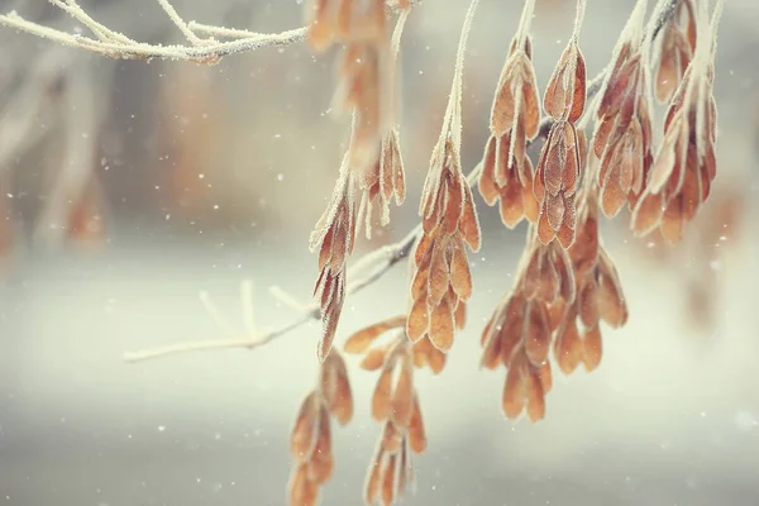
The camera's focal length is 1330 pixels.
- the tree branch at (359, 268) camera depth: 716 millimeters
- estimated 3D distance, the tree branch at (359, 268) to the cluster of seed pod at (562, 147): 168 millimeters
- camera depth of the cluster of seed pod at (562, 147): 586 millimeters
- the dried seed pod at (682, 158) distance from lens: 624 millimeters
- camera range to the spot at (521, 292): 673 millimeters
